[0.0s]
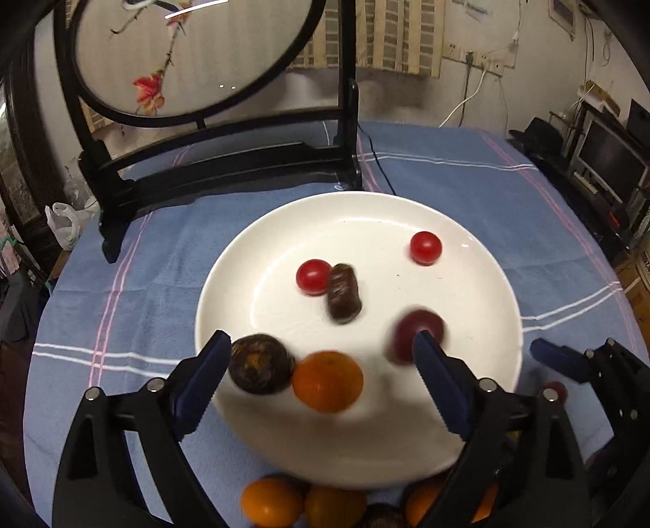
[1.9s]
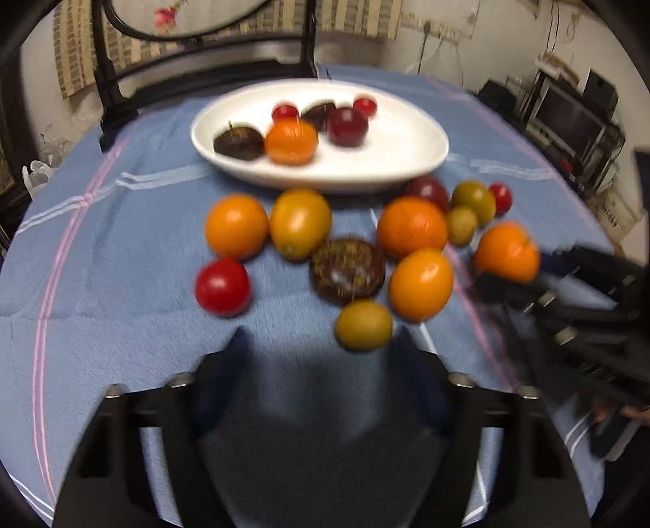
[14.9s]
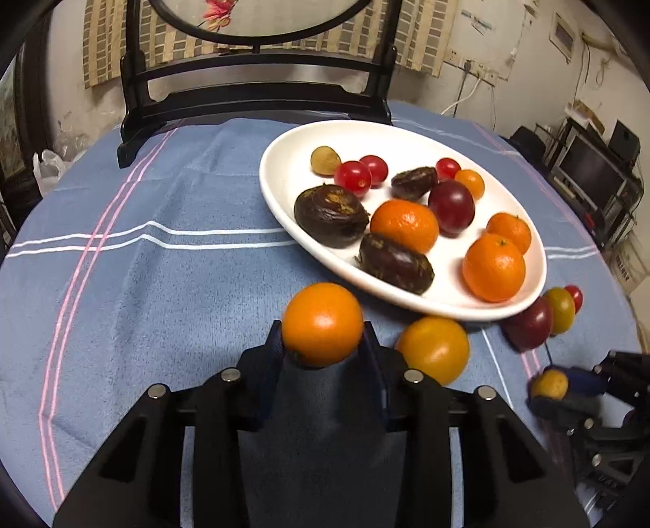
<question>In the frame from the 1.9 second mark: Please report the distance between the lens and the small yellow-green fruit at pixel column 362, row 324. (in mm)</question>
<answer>Close to 112 millimeters.</answer>
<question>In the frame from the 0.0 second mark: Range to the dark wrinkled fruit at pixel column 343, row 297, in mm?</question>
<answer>Its depth is about 170 millimeters.</answer>
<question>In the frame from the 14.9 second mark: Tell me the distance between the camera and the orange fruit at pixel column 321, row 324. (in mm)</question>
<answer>98 millimeters.</answer>
